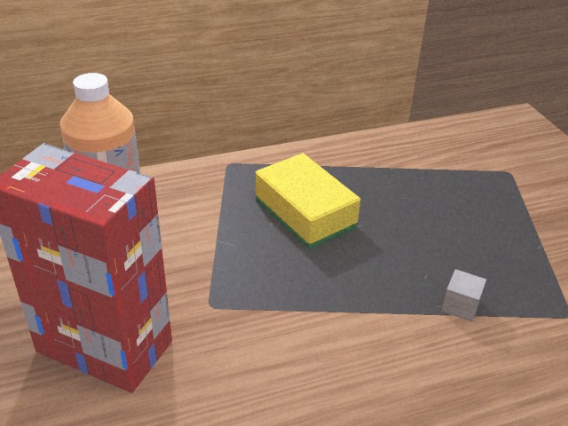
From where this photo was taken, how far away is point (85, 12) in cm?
93.0 cm.
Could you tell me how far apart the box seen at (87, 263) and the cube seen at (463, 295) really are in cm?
31.0 cm.
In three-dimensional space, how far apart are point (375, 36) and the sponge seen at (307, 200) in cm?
54.0 cm.
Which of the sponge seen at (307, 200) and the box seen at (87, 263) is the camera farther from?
The sponge.
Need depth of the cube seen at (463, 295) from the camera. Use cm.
57.9 cm.
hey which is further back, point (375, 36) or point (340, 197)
Point (375, 36).
